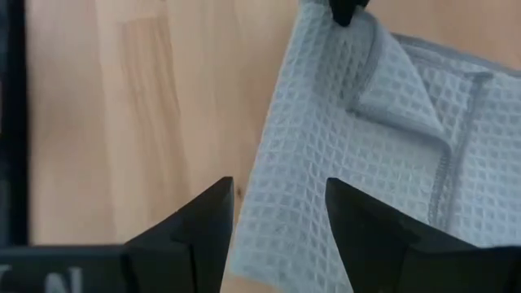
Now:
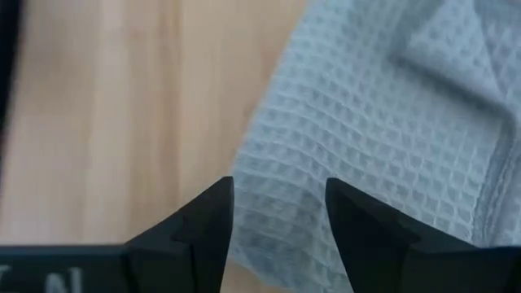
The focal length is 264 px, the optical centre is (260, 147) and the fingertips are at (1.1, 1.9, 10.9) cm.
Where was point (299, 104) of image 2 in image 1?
[291, 143]
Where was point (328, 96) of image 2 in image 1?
[313, 134]
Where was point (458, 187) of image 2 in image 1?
[414, 198]
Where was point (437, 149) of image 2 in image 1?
[396, 172]
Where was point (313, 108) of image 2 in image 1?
[303, 146]
